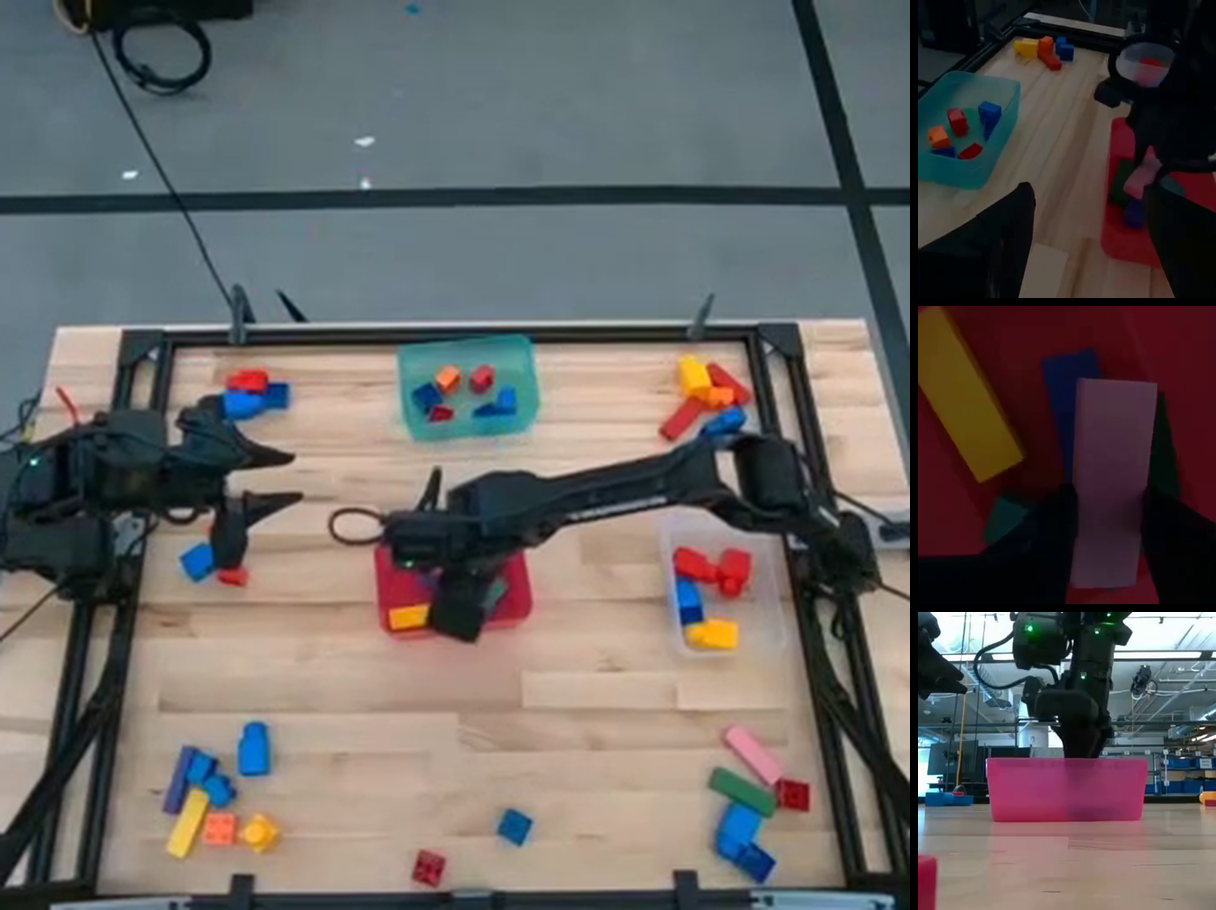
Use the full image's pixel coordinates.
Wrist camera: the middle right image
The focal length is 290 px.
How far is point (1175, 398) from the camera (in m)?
0.15
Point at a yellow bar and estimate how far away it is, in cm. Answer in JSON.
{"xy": [956, 391], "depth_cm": 12.5}
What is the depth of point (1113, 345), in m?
0.14
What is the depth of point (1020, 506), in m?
0.14
